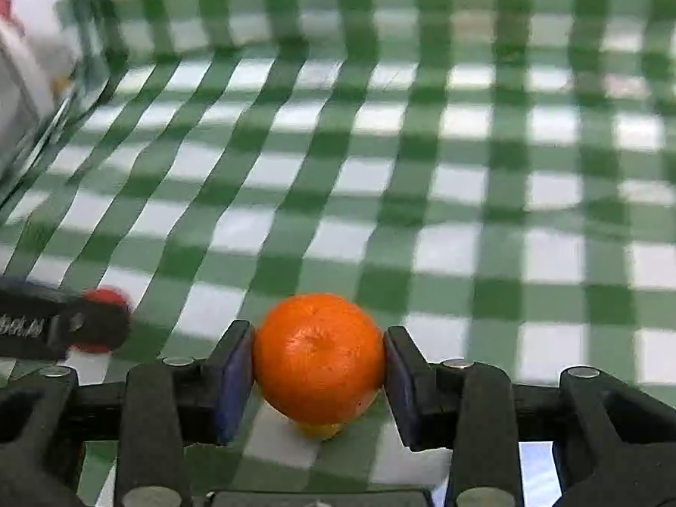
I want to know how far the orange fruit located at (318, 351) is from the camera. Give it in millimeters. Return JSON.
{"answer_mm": 125}
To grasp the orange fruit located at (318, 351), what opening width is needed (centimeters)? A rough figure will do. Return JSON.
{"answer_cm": 3}
